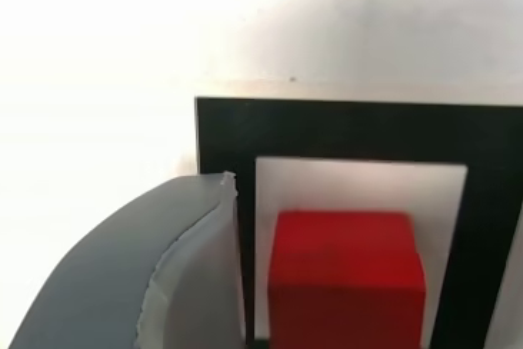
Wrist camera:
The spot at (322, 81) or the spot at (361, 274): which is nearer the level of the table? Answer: The spot at (322, 81).
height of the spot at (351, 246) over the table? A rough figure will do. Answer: 2 cm.
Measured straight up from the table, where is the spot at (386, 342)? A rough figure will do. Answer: 4 cm.
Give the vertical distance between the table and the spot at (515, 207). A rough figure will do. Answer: 0 cm.
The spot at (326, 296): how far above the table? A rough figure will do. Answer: 4 cm.
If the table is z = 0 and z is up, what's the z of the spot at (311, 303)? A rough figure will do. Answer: 4 cm.
